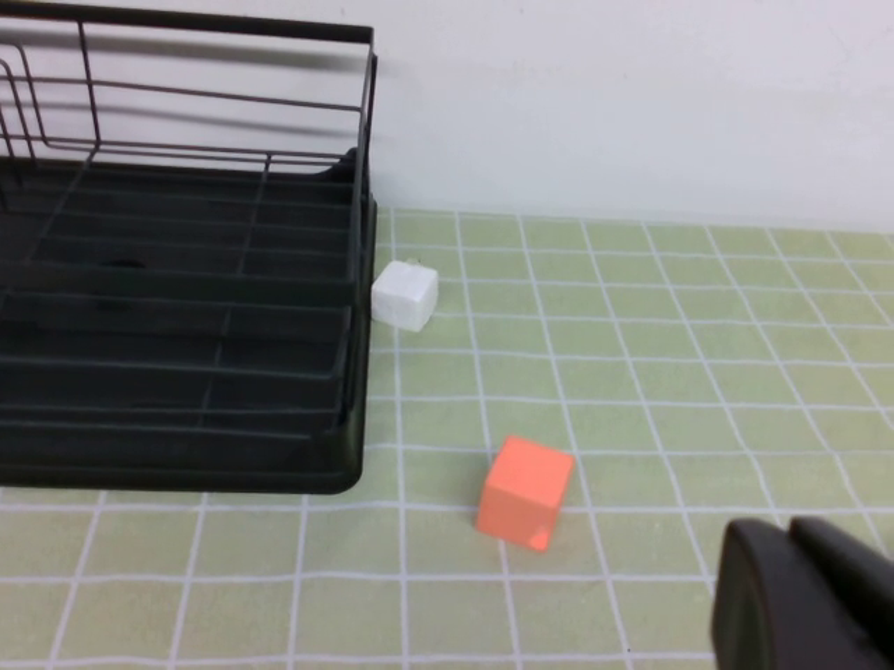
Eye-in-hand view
how wide would u say the orange cube @ <527, 492> is
Tell me briefly. Answer: Looks like 1.4 inches.
Looking at this photo, what's the depth of the small white cube @ <404, 295>? Tell me briefly. Answer: Roughly 19.7 inches from the viewpoint.
What's the straight distance from the orange cube @ <527, 492> over to the green checked tablecloth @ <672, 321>? Tell me briefly. Answer: I'd say 8.1 inches.
Is the green checked tablecloth farther from the camera than the orange cube @ <527, 492>, or is it the other way around? Tell me briefly. Answer: The green checked tablecloth sits farther back.
